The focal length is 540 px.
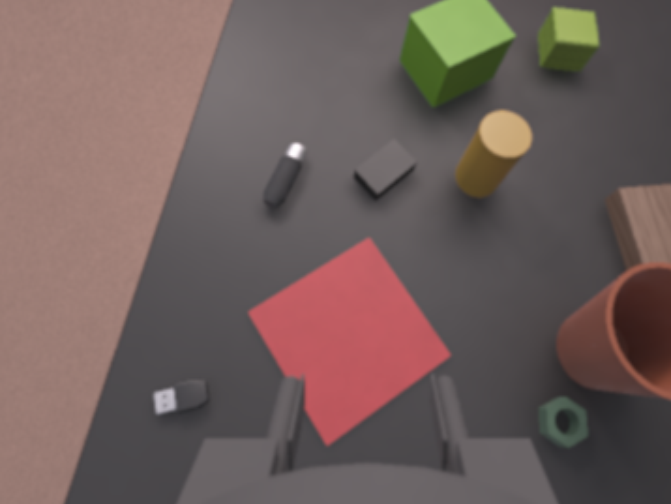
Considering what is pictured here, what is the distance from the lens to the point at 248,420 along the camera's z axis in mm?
354

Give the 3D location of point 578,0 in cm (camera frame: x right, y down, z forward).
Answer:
(22.3, -23.1, 46.6)

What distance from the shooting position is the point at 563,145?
0.42 meters

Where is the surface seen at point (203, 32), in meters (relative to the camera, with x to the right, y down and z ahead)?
(-0.363, -0.610, 1.475)

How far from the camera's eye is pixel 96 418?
0.35 m

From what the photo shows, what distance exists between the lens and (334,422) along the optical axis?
0.35 m

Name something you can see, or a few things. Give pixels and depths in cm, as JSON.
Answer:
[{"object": "tile", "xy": [349, 338], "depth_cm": 36.8}, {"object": "nut", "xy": [574, 416], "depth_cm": 35.3}, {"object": "plug", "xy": [283, 177], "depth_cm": 38.4}, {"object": "cup", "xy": [653, 336], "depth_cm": 34.7}, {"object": "block", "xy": [385, 169], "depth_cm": 39.1}, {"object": "cylinder", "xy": [493, 152], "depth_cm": 34.0}]

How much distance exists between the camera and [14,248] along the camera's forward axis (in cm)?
128.1

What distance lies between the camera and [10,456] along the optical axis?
3.811 ft

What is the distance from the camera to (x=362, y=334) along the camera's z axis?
0.37 m

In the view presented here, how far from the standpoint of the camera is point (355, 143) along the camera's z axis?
413mm
